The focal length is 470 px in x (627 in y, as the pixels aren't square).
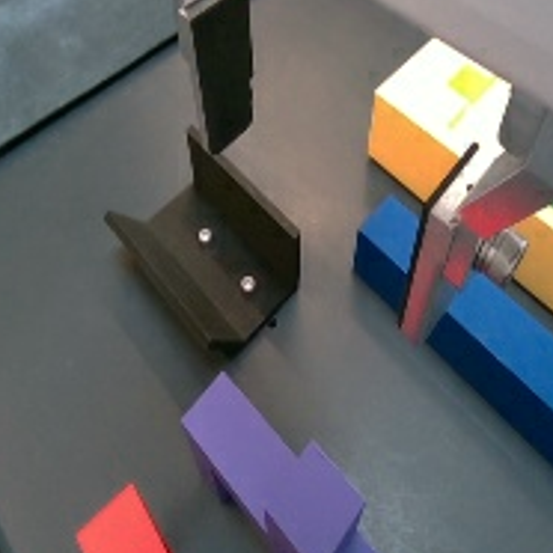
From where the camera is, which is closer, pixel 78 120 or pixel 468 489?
pixel 468 489

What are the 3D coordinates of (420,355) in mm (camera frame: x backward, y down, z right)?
(-328, 43, 104)

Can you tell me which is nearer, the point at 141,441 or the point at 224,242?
the point at 141,441

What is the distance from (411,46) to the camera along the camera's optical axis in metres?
0.50

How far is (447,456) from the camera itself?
294 mm

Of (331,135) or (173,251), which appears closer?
(173,251)

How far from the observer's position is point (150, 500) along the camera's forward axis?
0.933ft

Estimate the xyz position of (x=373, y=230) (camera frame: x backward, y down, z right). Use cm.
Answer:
(-33.4, -2.5, 7.0)

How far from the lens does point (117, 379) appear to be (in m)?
0.32

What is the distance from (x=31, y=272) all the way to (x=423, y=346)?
11.94 inches

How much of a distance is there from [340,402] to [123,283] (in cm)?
17.9

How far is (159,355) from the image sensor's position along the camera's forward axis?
13.07 inches

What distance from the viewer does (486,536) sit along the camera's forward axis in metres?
0.27

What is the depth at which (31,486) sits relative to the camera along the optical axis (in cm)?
29.0

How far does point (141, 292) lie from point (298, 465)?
0.675 feet

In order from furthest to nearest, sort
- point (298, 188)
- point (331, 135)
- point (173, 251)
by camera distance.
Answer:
point (331, 135) → point (298, 188) → point (173, 251)

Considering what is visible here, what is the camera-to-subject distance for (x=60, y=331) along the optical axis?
0.34 m

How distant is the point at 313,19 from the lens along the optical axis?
1.721 ft

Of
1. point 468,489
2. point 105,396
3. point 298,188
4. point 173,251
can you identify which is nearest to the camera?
point 468,489

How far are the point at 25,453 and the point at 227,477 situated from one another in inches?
6.28

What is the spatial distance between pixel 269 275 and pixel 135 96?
8.49 inches

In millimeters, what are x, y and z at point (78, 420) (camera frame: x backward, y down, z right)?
(-309, 73, -132)

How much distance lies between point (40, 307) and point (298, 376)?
199 mm
